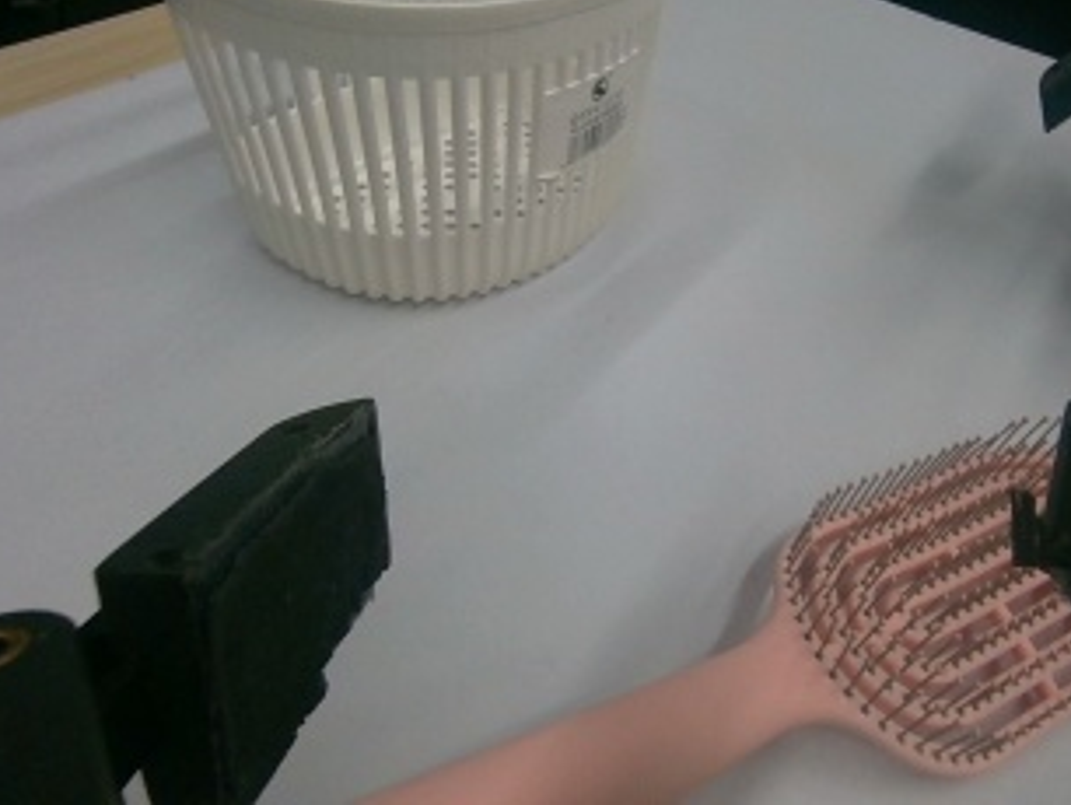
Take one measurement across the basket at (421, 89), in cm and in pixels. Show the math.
Actual size: about 12.9 cm
Edge pixels: (218, 133), (635, 133)
Size in pixels = 635 - 218 = 417 px
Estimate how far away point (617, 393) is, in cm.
24.5
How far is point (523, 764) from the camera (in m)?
0.14
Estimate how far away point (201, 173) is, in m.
0.29
